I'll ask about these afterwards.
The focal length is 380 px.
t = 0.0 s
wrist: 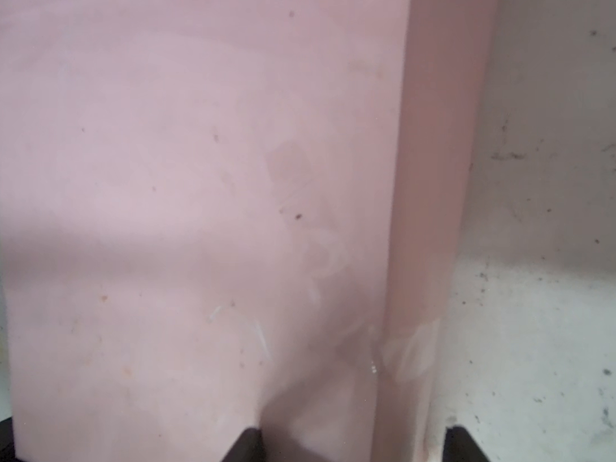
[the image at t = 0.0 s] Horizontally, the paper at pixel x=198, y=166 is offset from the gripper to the left.
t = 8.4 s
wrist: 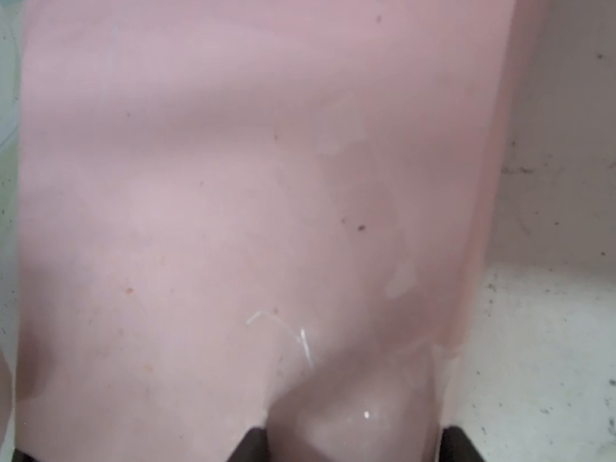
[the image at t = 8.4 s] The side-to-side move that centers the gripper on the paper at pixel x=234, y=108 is 0.026 m to the left.
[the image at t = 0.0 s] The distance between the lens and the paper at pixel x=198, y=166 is 0.086 m.
